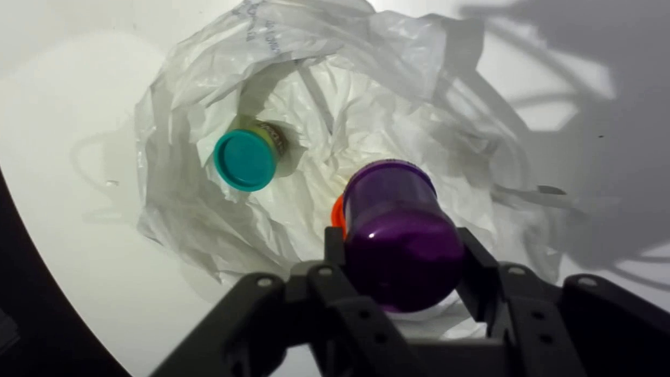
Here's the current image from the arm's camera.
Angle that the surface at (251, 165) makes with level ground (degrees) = 4
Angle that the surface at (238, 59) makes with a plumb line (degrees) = 74
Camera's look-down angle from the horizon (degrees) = 61
